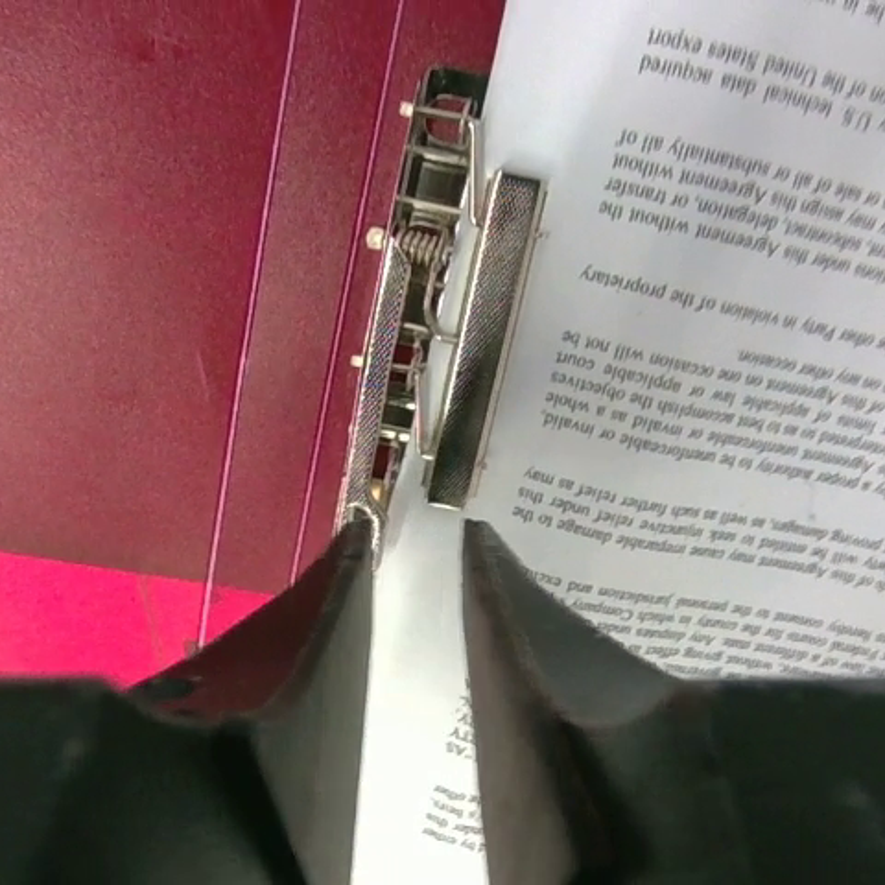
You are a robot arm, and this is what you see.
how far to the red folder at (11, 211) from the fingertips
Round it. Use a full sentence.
Right now, the red folder at (11, 211) is 10 centimetres from the gripper tips.
